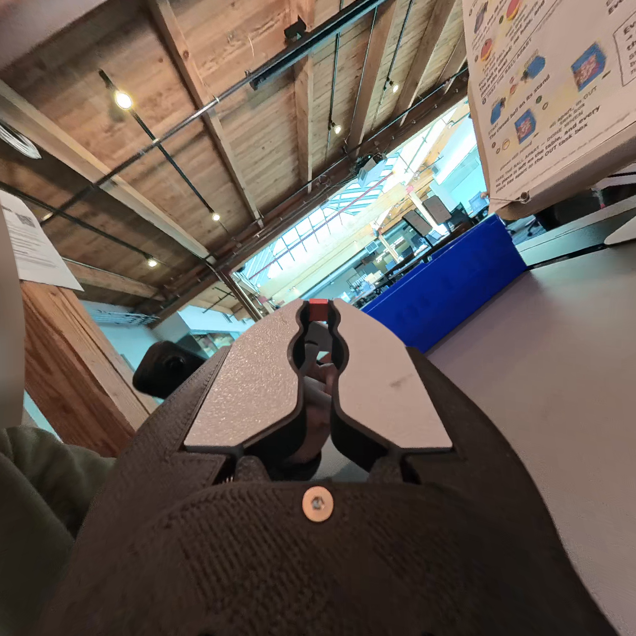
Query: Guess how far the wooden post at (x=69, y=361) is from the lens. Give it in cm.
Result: From the lens, the wooden post at (x=69, y=361) is about 76.6 cm away.
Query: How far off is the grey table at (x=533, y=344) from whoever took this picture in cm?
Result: The photo places the grey table at (x=533, y=344) at a depth of 24.2 cm.
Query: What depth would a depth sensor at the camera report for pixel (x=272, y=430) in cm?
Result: Pixel (x=272, y=430) sits 6.7 cm from the camera.
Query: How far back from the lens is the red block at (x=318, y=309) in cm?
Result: As far as I can tell, the red block at (x=318, y=309) is 13.2 cm from the camera.
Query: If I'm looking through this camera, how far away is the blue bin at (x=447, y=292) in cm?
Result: The blue bin at (x=447, y=292) sits 41.1 cm from the camera.
